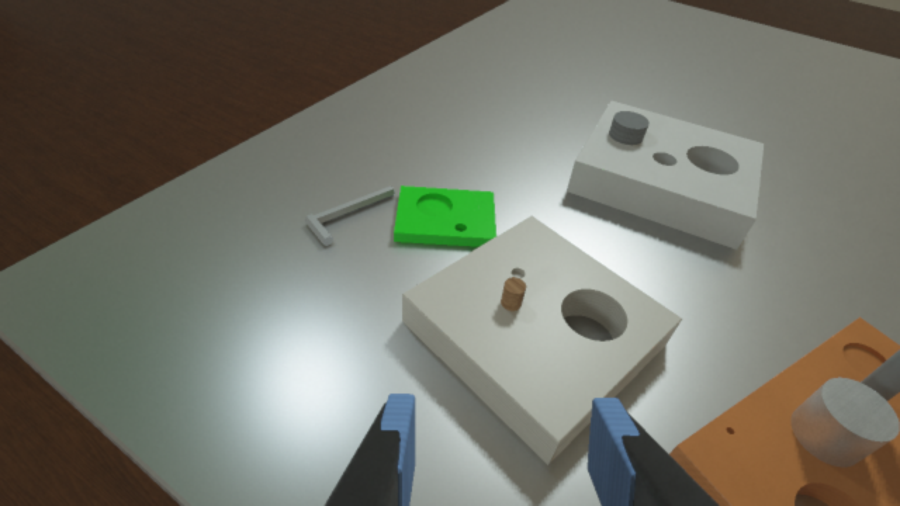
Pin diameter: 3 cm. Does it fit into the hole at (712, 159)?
yes
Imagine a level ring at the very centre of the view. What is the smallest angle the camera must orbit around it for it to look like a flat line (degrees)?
45°
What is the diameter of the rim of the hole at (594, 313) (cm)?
4 cm
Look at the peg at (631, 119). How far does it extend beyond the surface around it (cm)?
2 cm
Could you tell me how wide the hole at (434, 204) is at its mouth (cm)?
3 cm
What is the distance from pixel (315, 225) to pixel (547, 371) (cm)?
22 cm
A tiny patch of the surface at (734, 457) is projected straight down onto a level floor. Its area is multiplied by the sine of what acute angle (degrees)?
90°
